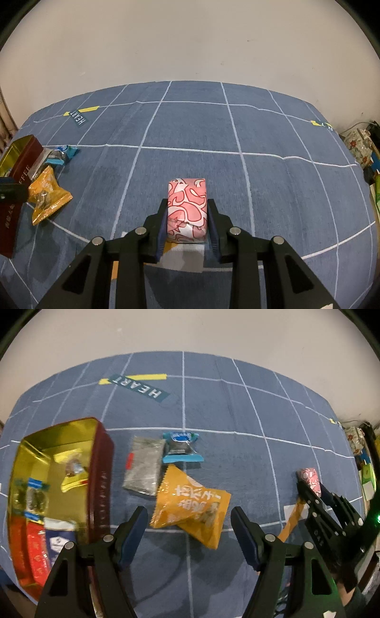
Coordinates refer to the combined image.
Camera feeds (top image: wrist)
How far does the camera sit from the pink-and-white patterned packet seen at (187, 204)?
10.3 centimetres

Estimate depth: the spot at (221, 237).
7.2 centimetres

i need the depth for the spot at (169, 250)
10.3 centimetres

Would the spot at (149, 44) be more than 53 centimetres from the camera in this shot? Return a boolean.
False

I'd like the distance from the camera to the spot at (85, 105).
29.1 centimetres

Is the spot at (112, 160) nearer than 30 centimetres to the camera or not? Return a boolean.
True

